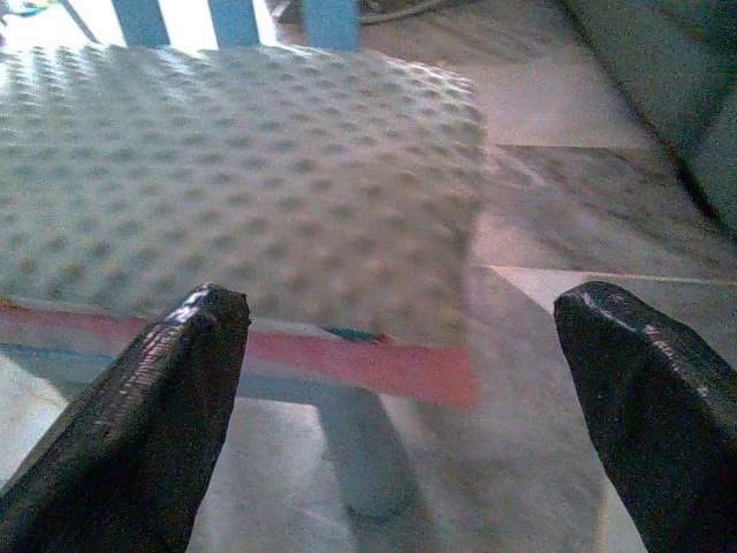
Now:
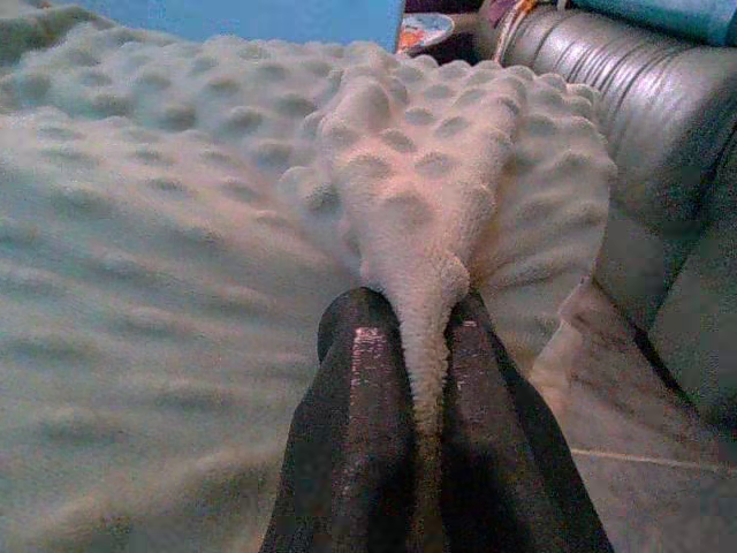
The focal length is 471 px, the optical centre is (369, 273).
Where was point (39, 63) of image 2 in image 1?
out of view
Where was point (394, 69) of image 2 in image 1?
out of view
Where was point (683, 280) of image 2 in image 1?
[733, 100]
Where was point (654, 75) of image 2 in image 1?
out of view
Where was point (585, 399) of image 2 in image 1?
[619, 230]
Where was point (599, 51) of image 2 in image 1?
out of view
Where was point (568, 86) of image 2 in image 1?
out of view
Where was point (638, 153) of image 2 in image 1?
out of view
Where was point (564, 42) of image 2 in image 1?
out of view
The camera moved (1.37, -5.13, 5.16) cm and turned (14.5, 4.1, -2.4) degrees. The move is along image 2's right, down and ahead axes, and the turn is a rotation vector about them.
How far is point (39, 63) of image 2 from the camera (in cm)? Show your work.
Same point in image 1: out of view, so can't triangulate
Depth by eye ≈ 15.7 cm
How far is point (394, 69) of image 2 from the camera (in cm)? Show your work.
Same point in image 1: out of view, so can't triangulate
Depth by eye ≈ 15.8 cm
